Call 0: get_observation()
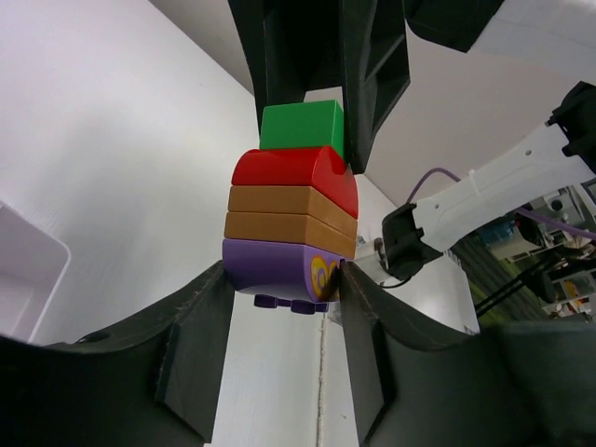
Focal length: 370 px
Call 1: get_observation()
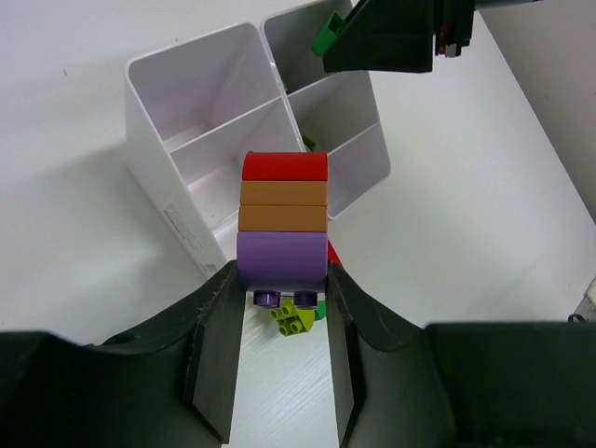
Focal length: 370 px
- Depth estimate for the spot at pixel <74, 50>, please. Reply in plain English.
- Estimated at 31.4 centimeters.
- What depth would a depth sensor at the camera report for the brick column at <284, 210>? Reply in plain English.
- Roughly 12.9 centimeters.
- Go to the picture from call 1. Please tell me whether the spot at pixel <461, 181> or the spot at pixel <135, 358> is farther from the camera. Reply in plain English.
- Looks like the spot at pixel <461, 181>.
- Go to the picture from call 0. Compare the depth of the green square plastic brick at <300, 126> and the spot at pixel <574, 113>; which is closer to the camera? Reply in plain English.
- The green square plastic brick at <300, 126>, by the look of it.
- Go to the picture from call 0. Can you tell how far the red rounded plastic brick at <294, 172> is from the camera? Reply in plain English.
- Roughly 12.4 centimeters.
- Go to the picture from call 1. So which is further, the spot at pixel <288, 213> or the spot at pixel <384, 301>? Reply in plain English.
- I'd go with the spot at pixel <384, 301>.
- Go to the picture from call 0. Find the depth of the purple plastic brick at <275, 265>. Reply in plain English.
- The purple plastic brick at <275, 265> sits about 12.1 centimeters away.
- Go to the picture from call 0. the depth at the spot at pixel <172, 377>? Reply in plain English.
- 7.9 centimeters from the camera.
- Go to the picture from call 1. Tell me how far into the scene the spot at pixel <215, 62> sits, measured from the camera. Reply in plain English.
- The spot at pixel <215, 62> sits about 25.3 centimeters away.
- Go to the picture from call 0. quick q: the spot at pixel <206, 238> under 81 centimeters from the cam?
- Yes
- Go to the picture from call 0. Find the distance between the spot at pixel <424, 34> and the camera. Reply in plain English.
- About 25.4 centimeters.
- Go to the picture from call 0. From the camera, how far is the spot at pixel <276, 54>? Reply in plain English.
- The depth is 17.1 centimeters.
